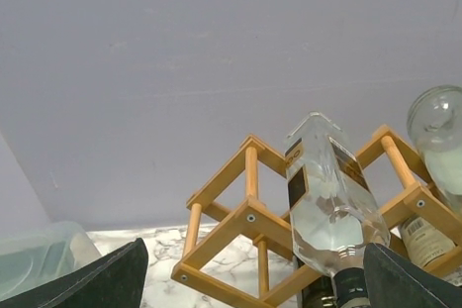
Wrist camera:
(1) Is the wine rack @ (250, 220) to the right of the robot's fingers? (Y/N)
Solution: N
(2) moving the brown label @ (346, 160) right: does that increase its distance from the gripper? (Y/N)
Solution: Y
(3) is the robot hand on the right or left of the wine bottle @ (425, 243) in this shot?
Solution: left
(4) If you start at the brown label @ (346, 160) and move toward the wine bottle @ (425, 243) in the picture, do you go down or up?
Solution: down
(5) Toward the wine rack @ (250, 220), does the brown label @ (346, 160) need to move up or down in the image?
Solution: down
